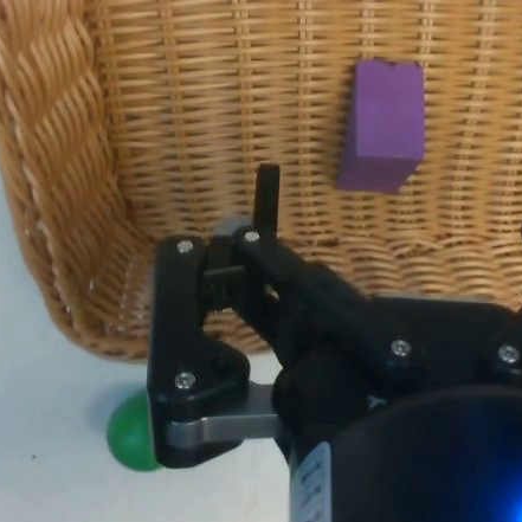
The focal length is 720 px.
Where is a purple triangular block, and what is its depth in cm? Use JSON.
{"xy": [384, 126], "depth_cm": 29.8}
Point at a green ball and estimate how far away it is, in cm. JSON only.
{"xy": [129, 435], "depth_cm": 37.9}
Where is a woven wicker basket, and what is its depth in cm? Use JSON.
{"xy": [44, 155], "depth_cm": 26.6}
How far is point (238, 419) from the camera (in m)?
0.15
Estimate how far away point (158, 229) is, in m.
0.34
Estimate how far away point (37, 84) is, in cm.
25.5
